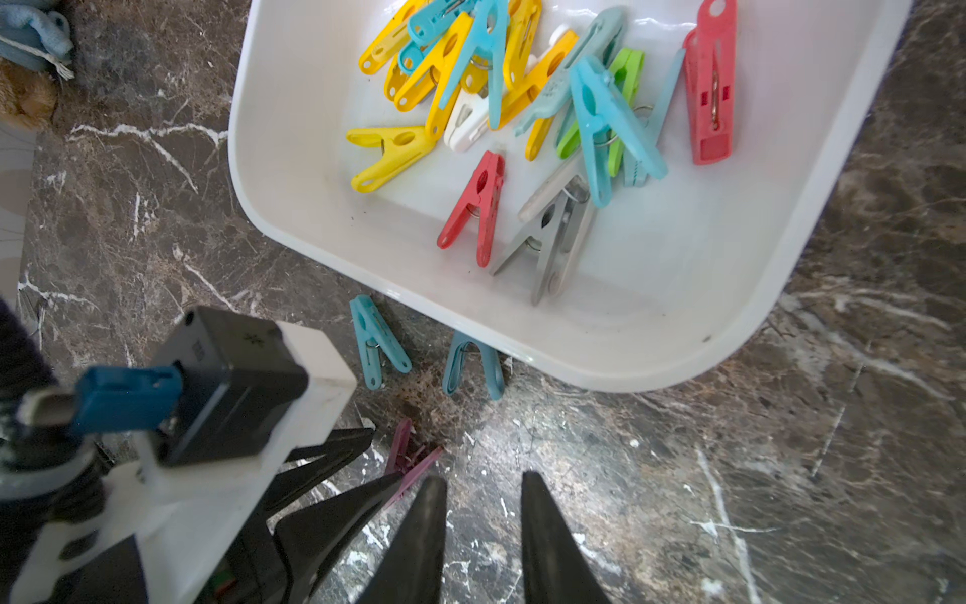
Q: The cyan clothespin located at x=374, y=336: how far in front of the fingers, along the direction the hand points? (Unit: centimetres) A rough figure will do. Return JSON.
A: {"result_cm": 12}
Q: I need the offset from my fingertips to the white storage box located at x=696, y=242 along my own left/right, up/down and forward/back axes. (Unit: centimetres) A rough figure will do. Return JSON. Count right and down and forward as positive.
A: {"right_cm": 10, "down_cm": -4, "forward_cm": 9}
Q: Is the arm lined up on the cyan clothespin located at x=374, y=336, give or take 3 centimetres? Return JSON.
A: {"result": false}
